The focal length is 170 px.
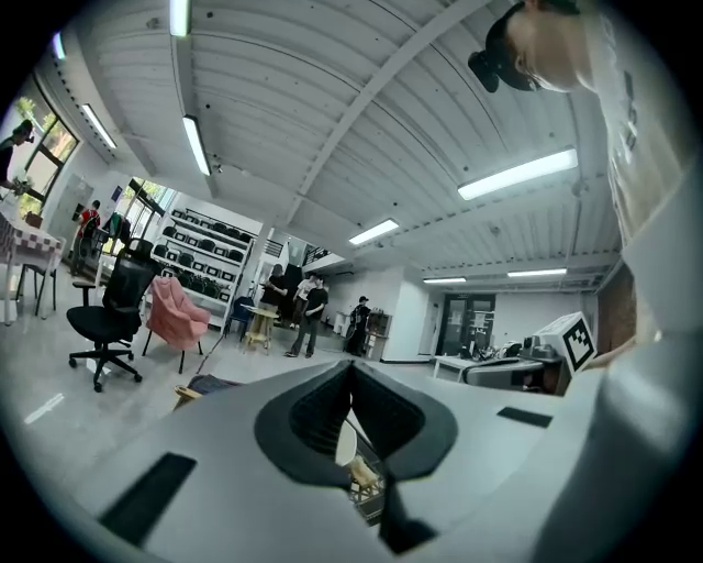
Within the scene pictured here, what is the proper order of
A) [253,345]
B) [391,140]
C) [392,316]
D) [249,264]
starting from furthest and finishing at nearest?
[392,316] → [249,264] → [253,345] → [391,140]

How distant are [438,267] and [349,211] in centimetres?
298.7

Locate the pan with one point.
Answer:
[345,446]

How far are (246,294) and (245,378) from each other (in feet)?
7.500

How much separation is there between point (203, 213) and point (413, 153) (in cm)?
733.4

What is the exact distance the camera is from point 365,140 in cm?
152.4

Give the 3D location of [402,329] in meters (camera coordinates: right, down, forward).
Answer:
(1.493, 1.382, 4.546)

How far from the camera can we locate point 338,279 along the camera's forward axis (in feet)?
21.470

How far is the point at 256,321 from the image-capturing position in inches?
113.01

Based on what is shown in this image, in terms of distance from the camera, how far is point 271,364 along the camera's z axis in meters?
2.285

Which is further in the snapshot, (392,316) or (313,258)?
(313,258)

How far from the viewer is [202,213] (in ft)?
16.098

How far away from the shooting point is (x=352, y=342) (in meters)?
4.456

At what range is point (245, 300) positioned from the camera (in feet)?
10.346

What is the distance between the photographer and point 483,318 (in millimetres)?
4435

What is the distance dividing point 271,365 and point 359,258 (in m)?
3.784

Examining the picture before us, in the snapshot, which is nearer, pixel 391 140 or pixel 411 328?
pixel 391 140

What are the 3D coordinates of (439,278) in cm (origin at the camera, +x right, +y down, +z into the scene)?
(235.8, -6.7, 407.0)
